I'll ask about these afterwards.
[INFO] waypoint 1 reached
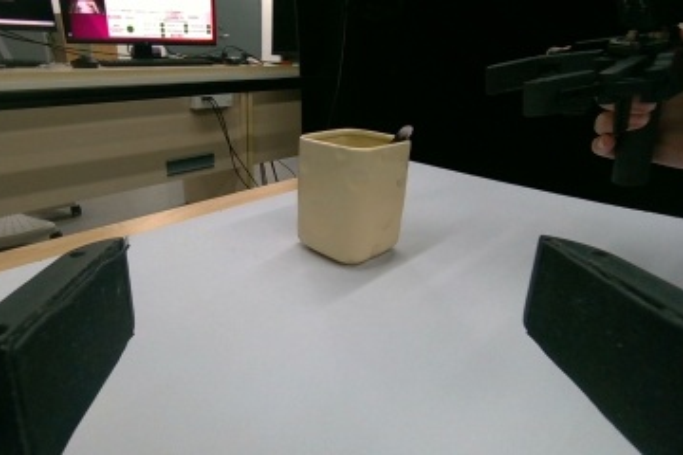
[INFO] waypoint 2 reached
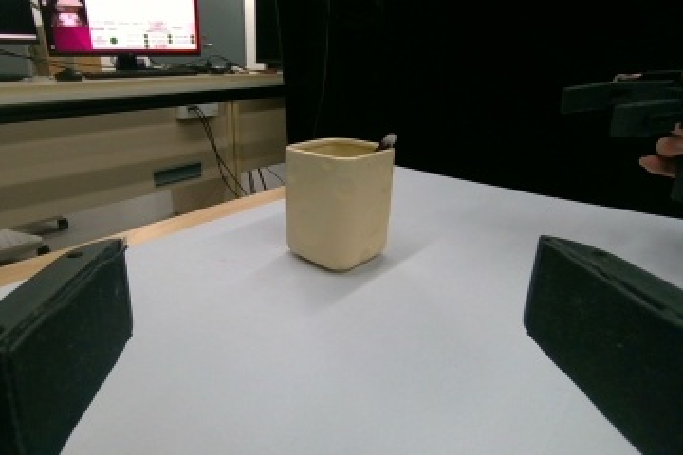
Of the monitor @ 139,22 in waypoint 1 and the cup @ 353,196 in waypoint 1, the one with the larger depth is the monitor.
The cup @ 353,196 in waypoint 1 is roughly 0.097 m across.
